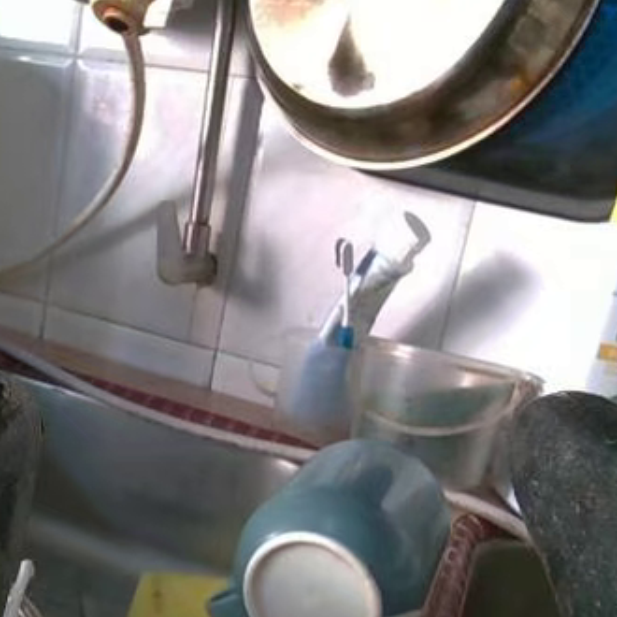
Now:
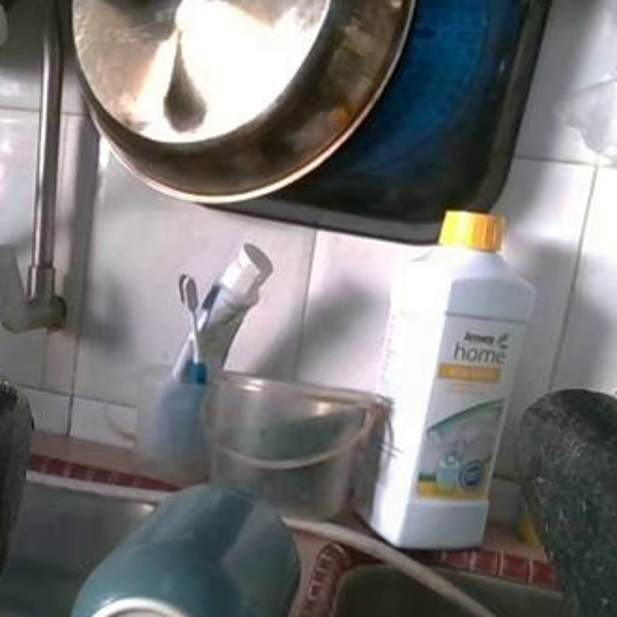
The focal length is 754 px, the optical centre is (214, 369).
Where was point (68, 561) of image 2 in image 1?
[203, 506]
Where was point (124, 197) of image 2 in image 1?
[282, 160]
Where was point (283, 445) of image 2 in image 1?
[428, 413]
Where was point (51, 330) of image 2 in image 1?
[201, 285]
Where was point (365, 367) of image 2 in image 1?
[515, 343]
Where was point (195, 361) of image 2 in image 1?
[343, 325]
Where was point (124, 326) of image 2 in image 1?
[271, 287]
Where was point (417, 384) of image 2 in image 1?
[574, 364]
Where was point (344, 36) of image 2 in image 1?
[531, 2]
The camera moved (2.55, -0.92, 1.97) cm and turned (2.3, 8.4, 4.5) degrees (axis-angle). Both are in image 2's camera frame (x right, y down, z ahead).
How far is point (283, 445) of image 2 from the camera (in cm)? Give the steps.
Match in image 1: (428, 413)
Lens distortion: small
Without the rotation = (428, 413) rotated by (-2.3, -8.4, -4.5) degrees = (317, 429)
Parallax in x = 317 - 283 = 34 px
Pixels from centre = 317 - 214 = 103 px
Depth = (focal length * move right - pixels from centre * move ahead) / parallax = (754 * 2.55 - 103 * 1.97) / 34 = (1922.7 - 202.91) / 34 = 1719.79 / 34 = 50.6 cm
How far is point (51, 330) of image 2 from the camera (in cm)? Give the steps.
Match in image 1: (201, 285)
Lens distortion: small
Without the rotation = (201, 285) rotated by (-2.3, -8.4, -4.5) degrees = (84, 320)
Parallax in x = 84 - 51 = 33 px
Pixels from centre = 84 - 214 = -130 px
Depth = (focal length * move right - pixels from centre * move ahead) / parallax = (754 * 2.55 - (-130) * 1.97) / 33 = (1922.7 - (-256.1)) / 33 = 2178.8 / 33 = 66.0 cm
